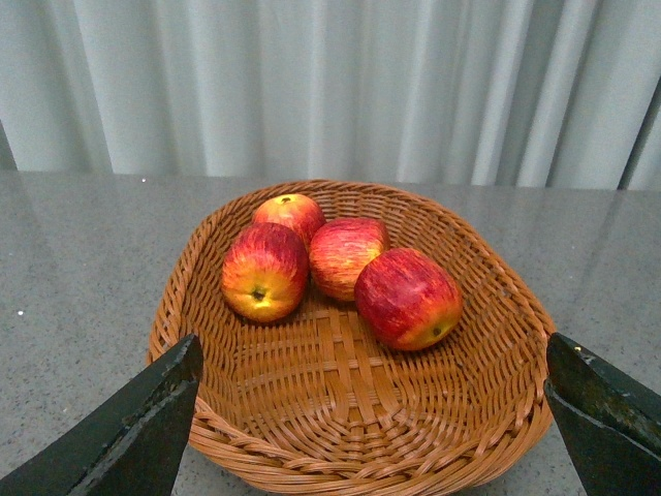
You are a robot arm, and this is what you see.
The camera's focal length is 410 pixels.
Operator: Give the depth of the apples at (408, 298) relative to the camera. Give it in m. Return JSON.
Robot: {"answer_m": 0.265}
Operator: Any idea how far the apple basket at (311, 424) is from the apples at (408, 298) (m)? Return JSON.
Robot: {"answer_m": 0.097}
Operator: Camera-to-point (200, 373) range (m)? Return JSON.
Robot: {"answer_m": 0.101}
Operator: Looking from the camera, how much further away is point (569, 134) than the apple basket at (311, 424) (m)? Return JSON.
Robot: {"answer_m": 0.400}
